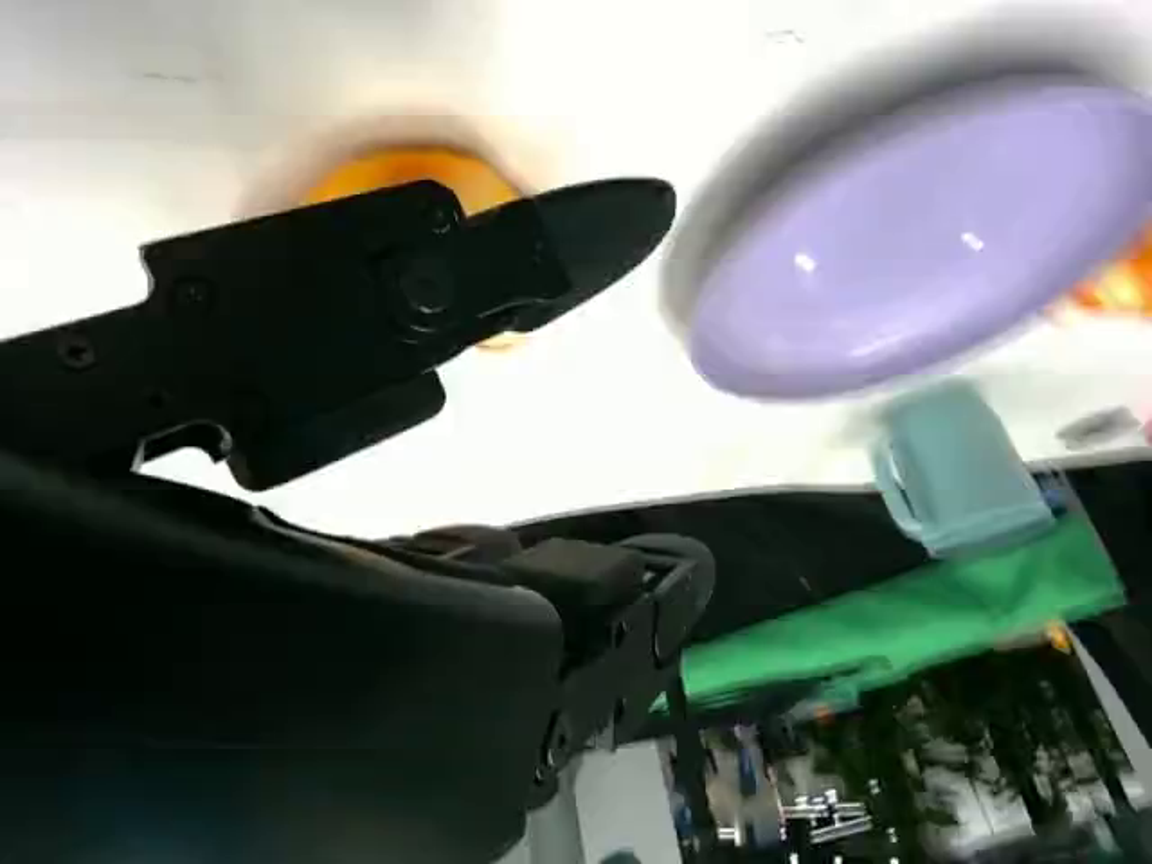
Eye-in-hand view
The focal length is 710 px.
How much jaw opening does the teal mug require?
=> 0.089 m.
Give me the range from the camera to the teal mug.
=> 0.449 m.
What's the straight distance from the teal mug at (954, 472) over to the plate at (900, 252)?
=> 0.196 m.
